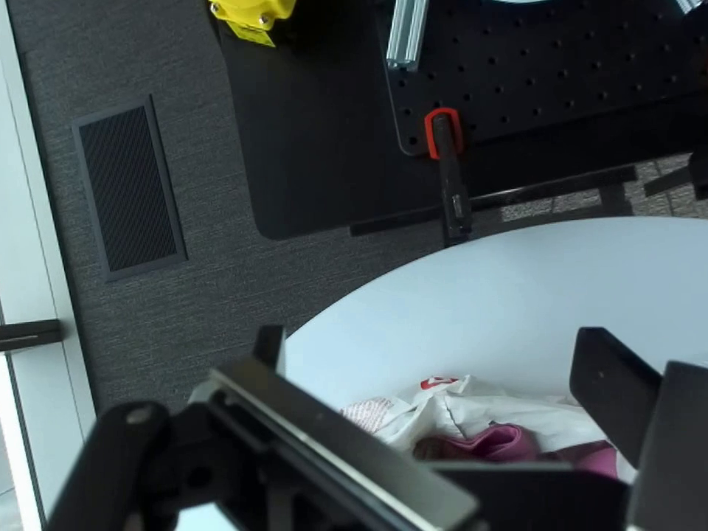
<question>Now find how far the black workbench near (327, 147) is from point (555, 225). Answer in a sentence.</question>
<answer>The segment joining point (555, 225) and the black workbench near (327, 147) has a length of 22.6 cm.</answer>
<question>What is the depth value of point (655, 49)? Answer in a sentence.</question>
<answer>From where the picture was taken, point (655, 49) is about 44.1 cm away.</answer>
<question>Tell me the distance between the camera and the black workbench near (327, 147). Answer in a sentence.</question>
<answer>From where the picture was taken, the black workbench near (327, 147) is about 50.1 cm away.</answer>
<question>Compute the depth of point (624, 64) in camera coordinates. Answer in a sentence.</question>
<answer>Relative to the camera, point (624, 64) sits at a depth of 44.5 cm.</answer>
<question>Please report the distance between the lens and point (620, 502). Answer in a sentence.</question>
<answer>Looking through the camera, point (620, 502) is about 8.8 cm away.</answer>
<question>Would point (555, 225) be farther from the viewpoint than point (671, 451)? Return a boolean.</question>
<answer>true</answer>
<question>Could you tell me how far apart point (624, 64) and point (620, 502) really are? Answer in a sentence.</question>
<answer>From point (624, 64) to point (620, 502) it is 44.4 cm.</answer>
